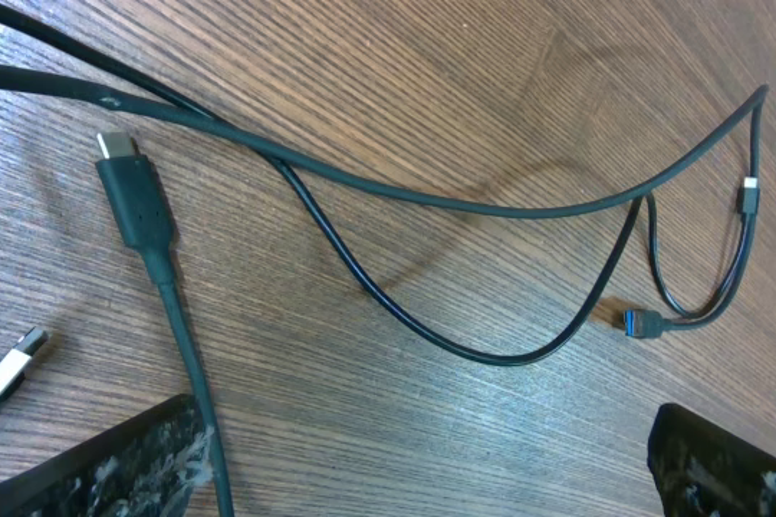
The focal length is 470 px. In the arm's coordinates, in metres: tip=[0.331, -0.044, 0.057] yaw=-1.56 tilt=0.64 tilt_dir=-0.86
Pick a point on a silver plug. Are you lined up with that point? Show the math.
Silver plug: pixel (7, 369)
Where the gripper would land if lowered straight down: (325, 346)
Gap right in the picture ≈ -0.081 m
Gap up in the picture ≈ 0.004 m
Picture right, in the arm's axes = (cos(yaw), sin(yaw)) = (cos(-1.56), sin(-1.56)) = (0.011, -1.000)
Picture up, in the arm's axes = (-sin(yaw), cos(yaw)) = (1.000, 0.011)
Move = gap right × picture right + gap up × picture up = -0.081 × (0.011, -1.000) + 0.004 × (1.000, 0.011) = (0.003, 0.081) m
New position = tip + move = (0.331, -0.044) + (0.003, 0.081) = (0.334, 0.037) m
Distance to move = √(0.003² + 0.081²) = 0.081 m
Lined up (within 0.02 m)? 0.081 ≥ 0.02, so no
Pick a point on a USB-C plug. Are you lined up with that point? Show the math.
USB-C plug: pixel (119, 148)
Where the gripper would land if lowered straight down: (325, 346)
Gap right in the picture ≈ -0.056 m
Gap up in the picture ≈ 0.061 m
Picture right, in the arm's axes = (cos(yaw), sin(yaw)) = (cos(-1.56), sin(-1.56)) = (0.011, -1.000)
Picture up, in the arm's axes = (-sin(yaw), cos(yaw)) = (1.000, 0.011)
Move = gap right × picture right + gap up × picture up = -0.056 × (0.011, -1.000) + 0.061 × (1.000, 0.011) = (0.060, 0.057) m
New position = tip + move = (0.331, -0.044) + (0.060, 0.057) = (0.391, 0.013) m
Distance to move = √(0.060² + 0.057²) = 0.083 m
Lined up (within 0.02 m)? 0.083 ≥ 0.02, so no
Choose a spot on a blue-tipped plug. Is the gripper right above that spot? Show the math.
Blue-tipped plug: pixel (633, 322)
Where the gripper would land if lowered straight down: (325, 346)
Gap right in the picture ≈ 0.153 m
Gap up in the picture ≈ -0.006 m, after correcting for the viewing angle (in raw pixels, the point is above the landing spot)
Picture right, in the arm's axes = (cos(yaw), sin(yaw)) = (cos(-1.56), sin(-1.56)) = (0.011, -1.000)
Picture up, in the arm's axes = (-sin(yaw), cos(yaw)) = (1.000, 0.011)
Move = gap right × picture right + gap up × picture up = 0.153 × (0.011, -1.000) + (-0.006) × (1.000, 0.011) = (-0.004, -0.153) m
New position = tip + move = (0.331, -0.044) + (-0.004, -0.153) = (0.327, -0.197) m
Distance to move = √((-0.004)² + (-0.153)²) = 0.153 m
Lined up (within 0.02 m)? 0.153 ≥ 0.02, so no
